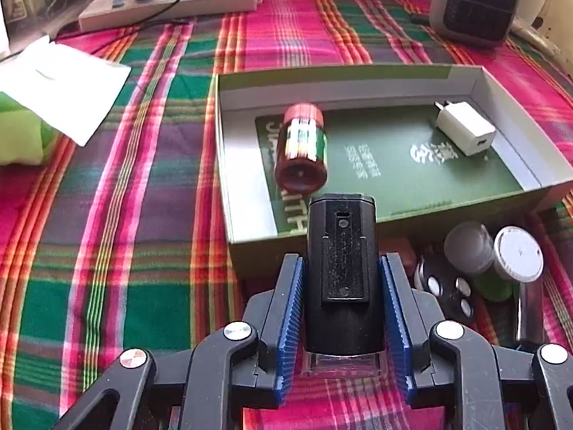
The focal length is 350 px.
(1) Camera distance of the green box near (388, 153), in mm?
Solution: Approximately 253 mm.
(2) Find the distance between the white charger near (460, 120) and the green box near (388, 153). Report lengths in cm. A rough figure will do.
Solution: Close to 7 cm.
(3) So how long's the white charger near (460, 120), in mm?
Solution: Approximately 52 mm.
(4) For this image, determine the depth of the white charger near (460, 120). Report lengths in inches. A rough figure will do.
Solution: 10 in or so.
